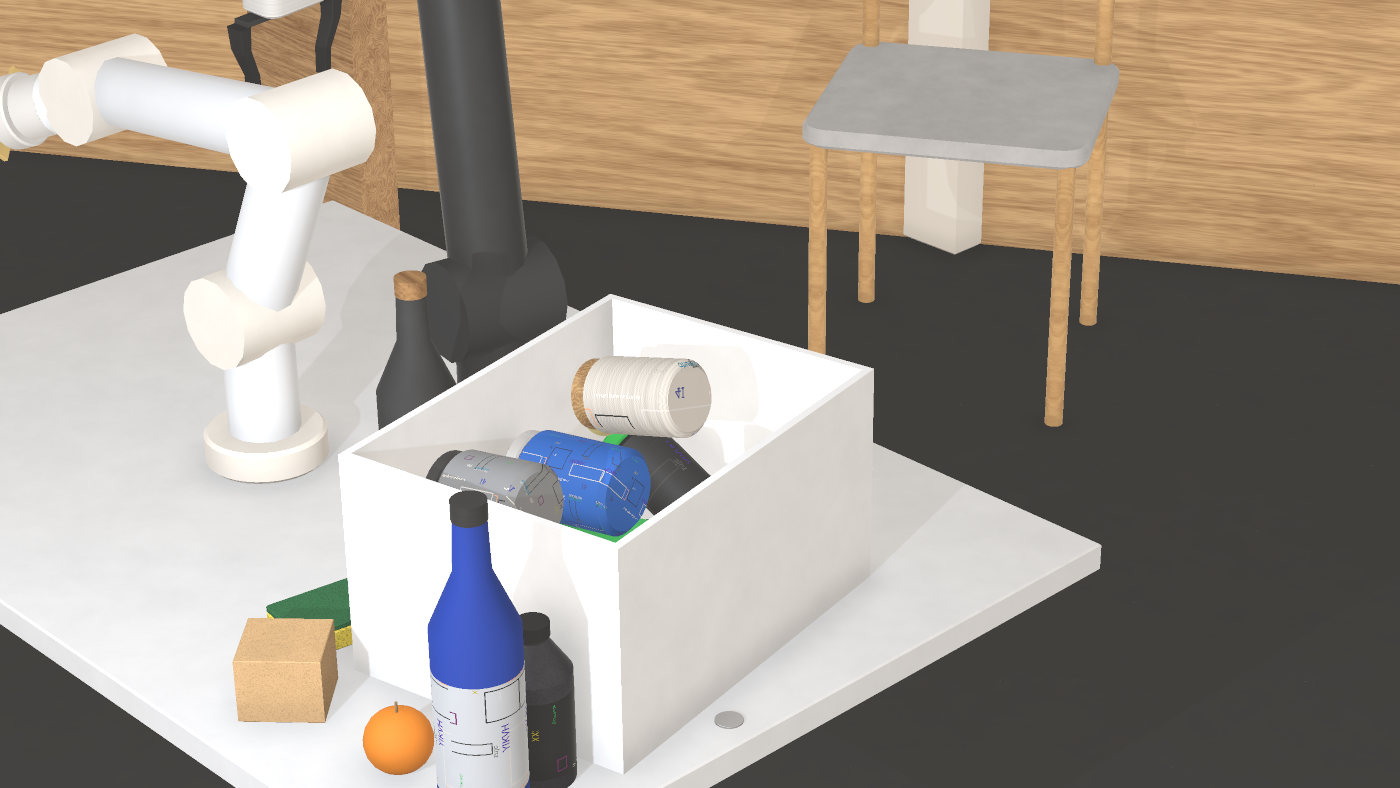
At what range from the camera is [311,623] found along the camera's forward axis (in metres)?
2.501

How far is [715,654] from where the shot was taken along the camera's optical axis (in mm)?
2476

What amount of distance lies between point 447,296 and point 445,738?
613 mm

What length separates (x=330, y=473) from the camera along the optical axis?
9.464ft

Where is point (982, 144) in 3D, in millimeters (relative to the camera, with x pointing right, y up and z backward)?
(423, 373, -4222)

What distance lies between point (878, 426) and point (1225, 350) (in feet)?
2.099

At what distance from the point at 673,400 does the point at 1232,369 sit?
2.218 metres

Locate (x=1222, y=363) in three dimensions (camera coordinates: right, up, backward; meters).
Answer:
(0.850, 0.050, -4.593)

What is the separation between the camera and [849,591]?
8.731 feet

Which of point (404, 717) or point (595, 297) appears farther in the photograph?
point (595, 297)

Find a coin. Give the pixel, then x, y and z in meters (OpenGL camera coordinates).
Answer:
[729, 719], at (0.026, -0.284, -2.466)

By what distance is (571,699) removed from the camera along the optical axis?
235.1 cm

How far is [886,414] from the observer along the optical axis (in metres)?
4.442

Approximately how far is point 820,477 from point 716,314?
2235 mm

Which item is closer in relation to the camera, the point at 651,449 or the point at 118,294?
the point at 651,449

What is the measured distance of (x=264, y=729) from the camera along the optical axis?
246.3cm

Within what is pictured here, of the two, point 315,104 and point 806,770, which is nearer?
point 315,104

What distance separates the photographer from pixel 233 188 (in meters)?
5.301
